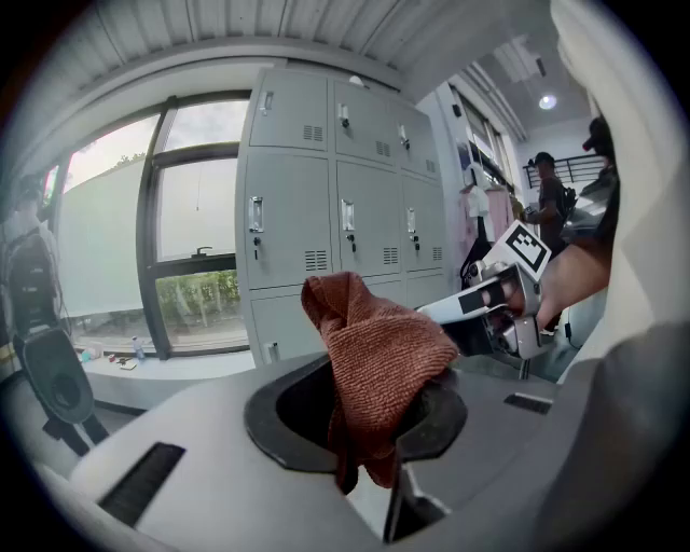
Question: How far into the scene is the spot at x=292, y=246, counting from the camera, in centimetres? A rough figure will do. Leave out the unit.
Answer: 46

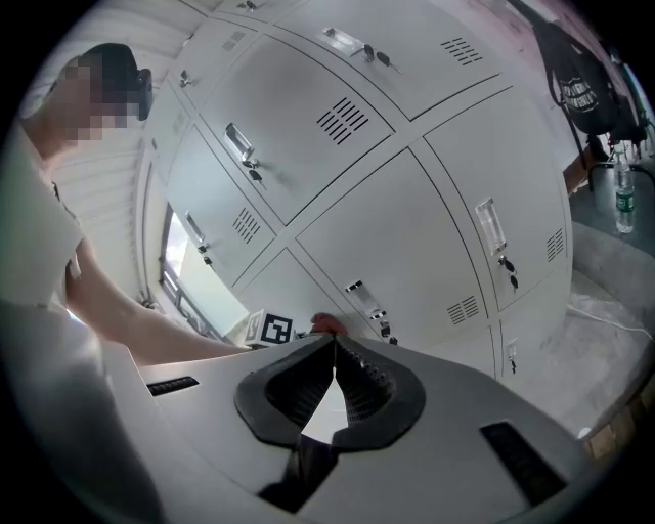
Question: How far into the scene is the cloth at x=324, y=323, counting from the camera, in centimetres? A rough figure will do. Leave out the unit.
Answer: 34

